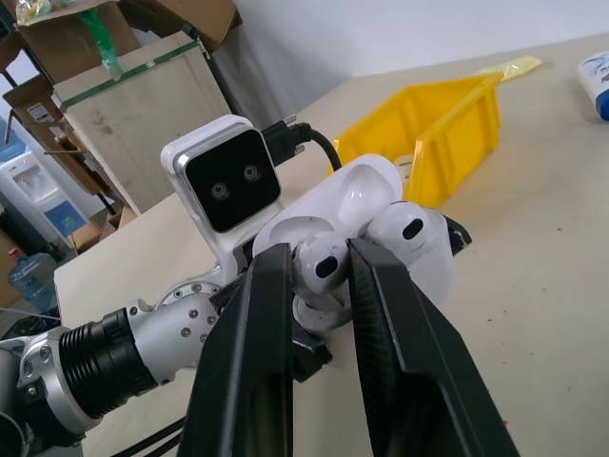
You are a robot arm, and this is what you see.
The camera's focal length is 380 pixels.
**Question:** Point to any earbuds, then give the depth in centimetres.
**Answer:** x=320, y=263, 10 cm

**Question:** I want to know how far the spot at x=279, y=258 is from the camera. Roughly is fine.
**Answer:** 8 cm

